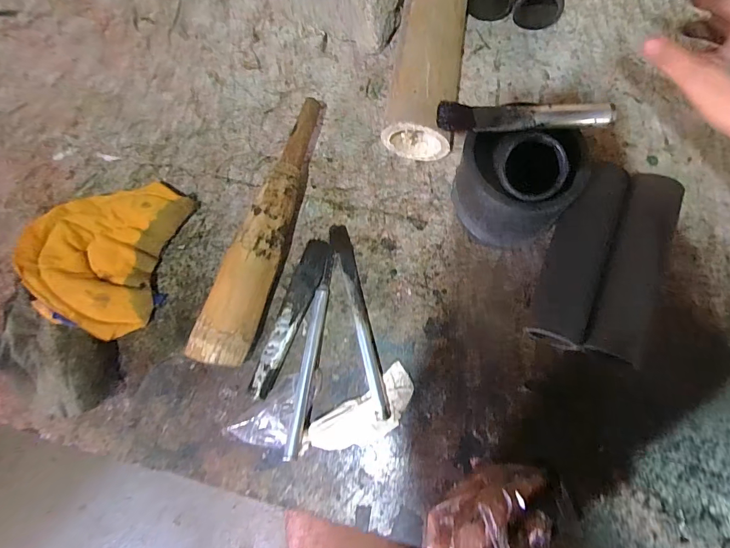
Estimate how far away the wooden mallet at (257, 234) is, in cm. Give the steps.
Edge pixels: (319, 101), (204, 364)
Actual size across the line of sight ≈ 28.7 cm
Size in pixels = sqrt((319 - 204)^2 + (364 - 101)^2) = 287 px
Focal length ≈ 380 px
Distance from the camera = focal length * actual size / size in pixels = 380 * 28.7 / 287 = 38.0 cm
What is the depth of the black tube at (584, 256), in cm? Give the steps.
Edge pixels: (605, 162), (552, 341)
Actual size across the line of sight ≈ 18.3 cm
Size in pixels = sqrt((605 - 552)^2 + (341 - 162)^2) = 187 px
Distance from the camera = focal length * actual size / size in pixels = 380 * 18.3 / 187 = 37.2 cm
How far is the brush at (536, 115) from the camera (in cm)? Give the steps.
Edge pixels: (437, 116), (615, 119)
Actual size across the line of sight ≈ 14.8 cm
Size in pixels = sqrt((615 - 437)^2 + (119 - 116)^2) = 178 px
Distance from the camera = focal length * actual size / size in pixels = 380 * 14.8 / 178 = 31.6 cm
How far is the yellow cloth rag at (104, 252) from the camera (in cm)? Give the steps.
Edge pixels: (161, 181), (96, 338)
Actual size across the line of sight ≈ 16.7 cm
Size in pixels = sqrt((161 - 96)^2 + (338 - 181)^2) = 170 px
Distance from the camera = focal length * actual size / size in pixels = 380 * 16.7 / 170 = 37.3 cm
